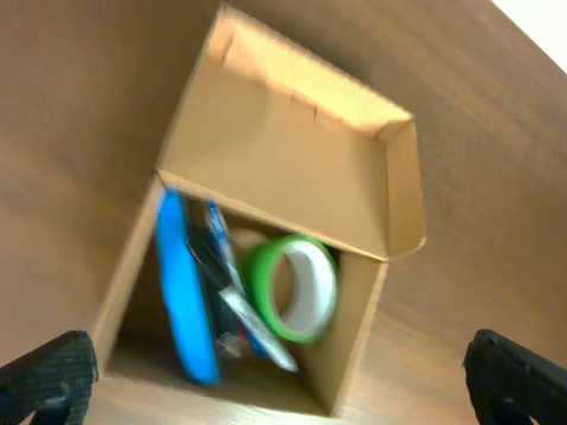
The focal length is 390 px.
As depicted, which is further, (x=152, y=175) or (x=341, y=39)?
(x=341, y=39)

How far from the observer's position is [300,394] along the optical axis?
32.6 centimetres

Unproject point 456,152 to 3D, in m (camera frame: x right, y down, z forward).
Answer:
(0.213, -0.073, 0.468)

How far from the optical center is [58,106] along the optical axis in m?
0.32

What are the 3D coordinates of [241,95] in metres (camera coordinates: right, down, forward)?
(-0.035, -0.098, 0.319)

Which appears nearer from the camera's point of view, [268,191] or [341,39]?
[268,191]

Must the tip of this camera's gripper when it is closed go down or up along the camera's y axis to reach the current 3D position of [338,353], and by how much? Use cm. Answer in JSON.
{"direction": "down", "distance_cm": 8.8}

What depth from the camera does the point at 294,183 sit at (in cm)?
30.6

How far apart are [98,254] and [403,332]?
1.112 ft

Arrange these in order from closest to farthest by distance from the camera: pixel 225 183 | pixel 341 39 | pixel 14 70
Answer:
pixel 225 183 → pixel 14 70 → pixel 341 39

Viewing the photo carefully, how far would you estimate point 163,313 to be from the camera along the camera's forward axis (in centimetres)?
35.3

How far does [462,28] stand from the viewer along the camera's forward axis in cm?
46.6

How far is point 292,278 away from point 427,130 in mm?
238

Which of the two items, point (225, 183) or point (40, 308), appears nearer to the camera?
point (225, 183)

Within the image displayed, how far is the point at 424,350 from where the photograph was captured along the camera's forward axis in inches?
18.09

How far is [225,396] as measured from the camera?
0.28m

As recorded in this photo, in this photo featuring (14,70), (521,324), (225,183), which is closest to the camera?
(225,183)

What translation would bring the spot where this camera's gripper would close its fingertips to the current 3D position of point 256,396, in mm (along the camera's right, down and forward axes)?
(-20, 109, 202)

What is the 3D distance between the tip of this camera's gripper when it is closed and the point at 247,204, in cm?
18.7

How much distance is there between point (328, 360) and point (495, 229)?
0.30 meters

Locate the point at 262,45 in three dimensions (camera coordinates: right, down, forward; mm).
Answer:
(-17, -137, 313)

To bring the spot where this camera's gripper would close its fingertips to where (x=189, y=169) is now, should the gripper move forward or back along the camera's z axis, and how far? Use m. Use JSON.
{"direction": "forward", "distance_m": 0.170}

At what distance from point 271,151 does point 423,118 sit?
0.23 meters

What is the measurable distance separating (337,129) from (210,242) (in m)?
0.16

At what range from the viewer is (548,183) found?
0.53 m

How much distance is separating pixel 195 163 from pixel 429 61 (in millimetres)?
330

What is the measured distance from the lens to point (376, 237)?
322 millimetres
